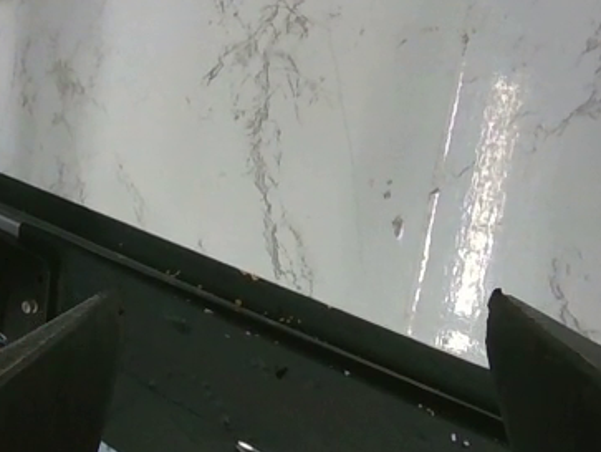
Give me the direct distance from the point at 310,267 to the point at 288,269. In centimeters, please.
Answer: approx. 1.3 cm
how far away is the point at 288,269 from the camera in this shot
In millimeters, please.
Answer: approx. 323 mm
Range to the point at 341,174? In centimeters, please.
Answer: approx. 30.0 cm
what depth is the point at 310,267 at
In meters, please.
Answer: approx. 0.316 m
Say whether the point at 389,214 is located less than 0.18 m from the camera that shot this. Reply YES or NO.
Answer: NO
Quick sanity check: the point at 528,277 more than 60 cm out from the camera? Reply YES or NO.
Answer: NO
